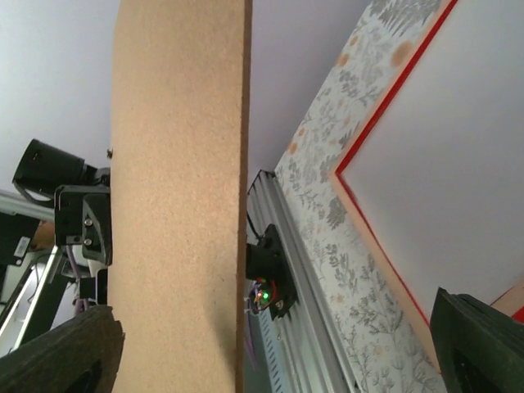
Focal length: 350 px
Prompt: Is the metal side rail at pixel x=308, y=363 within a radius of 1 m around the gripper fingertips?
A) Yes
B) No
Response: A)

